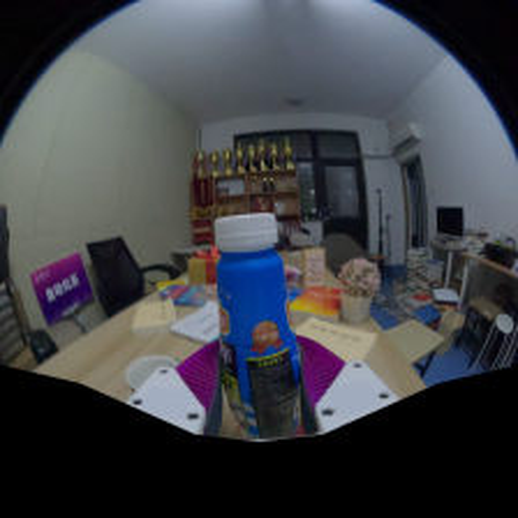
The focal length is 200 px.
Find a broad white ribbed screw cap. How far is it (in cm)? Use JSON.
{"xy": [246, 232], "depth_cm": 9.6}
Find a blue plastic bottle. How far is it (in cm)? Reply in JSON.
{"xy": [255, 324], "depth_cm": 9.6}
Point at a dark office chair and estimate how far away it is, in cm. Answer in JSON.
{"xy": [114, 269], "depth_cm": 130.3}
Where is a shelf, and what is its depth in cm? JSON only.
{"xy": [250, 195], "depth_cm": 325.8}
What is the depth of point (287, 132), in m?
3.138
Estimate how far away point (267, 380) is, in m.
0.097
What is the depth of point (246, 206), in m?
3.326
